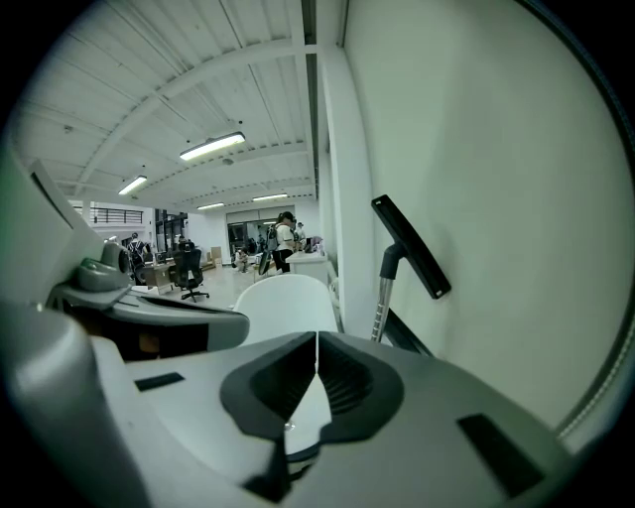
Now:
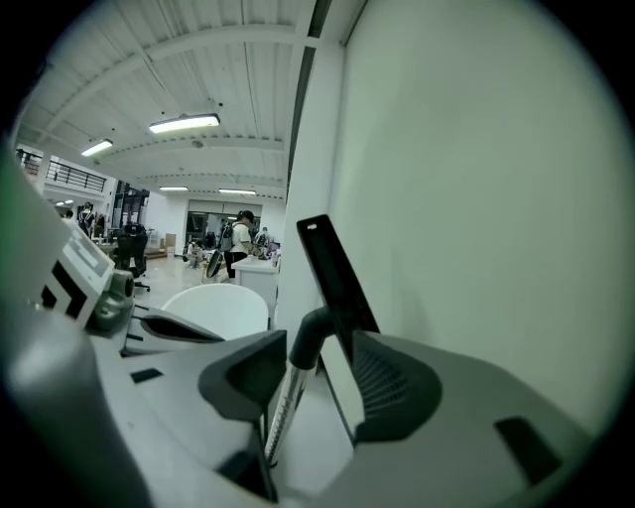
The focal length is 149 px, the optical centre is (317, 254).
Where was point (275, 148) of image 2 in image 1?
[298, 150]
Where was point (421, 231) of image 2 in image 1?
[434, 181]
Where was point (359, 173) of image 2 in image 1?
[390, 156]
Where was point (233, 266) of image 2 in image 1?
[287, 260]
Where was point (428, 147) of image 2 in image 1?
[428, 135]
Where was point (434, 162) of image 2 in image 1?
[433, 143]
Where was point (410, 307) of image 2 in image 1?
[438, 223]
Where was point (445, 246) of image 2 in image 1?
[446, 184]
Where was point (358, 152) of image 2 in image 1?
[385, 141]
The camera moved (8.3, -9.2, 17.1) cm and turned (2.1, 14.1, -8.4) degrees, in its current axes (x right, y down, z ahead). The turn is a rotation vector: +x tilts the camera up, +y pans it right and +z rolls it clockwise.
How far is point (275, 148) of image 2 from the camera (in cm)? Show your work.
Match in image 1: (298, 150)
Lens distortion: too large to triangulate
Depth by eye ~ 243.9 cm
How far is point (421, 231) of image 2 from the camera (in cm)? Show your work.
Match in image 1: (434, 181)
Lens distortion: too large to triangulate
Depth by eye ~ 16.9 cm
